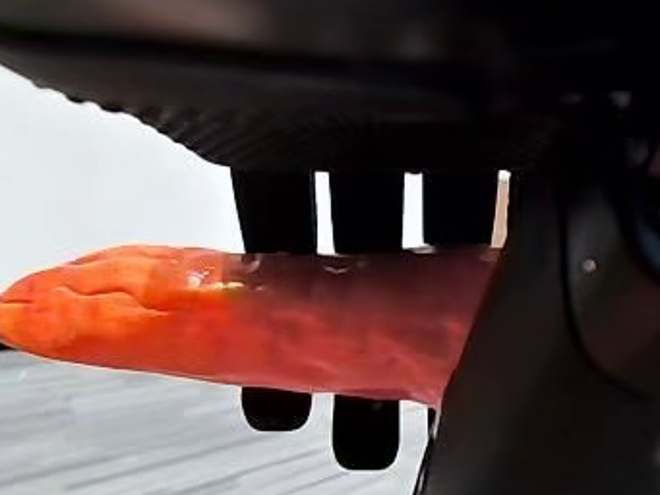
The segment joining the surface at (270, 420) and the surface at (471, 428) has a length of 3 inches.
Relative to the camera, the surface at (529, 294) sits at a depth of 2 inches.
From the viewpoint of this photo, the surface at (270, 420) is 5 inches away.
